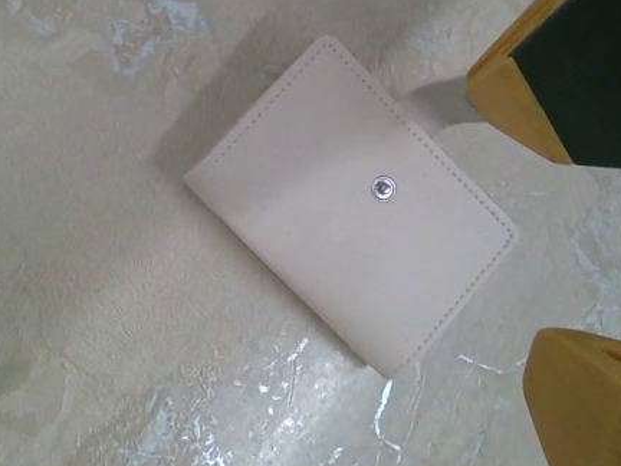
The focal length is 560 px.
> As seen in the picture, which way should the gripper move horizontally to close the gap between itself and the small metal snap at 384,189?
Right
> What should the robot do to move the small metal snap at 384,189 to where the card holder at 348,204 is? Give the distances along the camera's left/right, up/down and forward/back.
Left: 13 mm, down: 5 mm and back: 2 mm
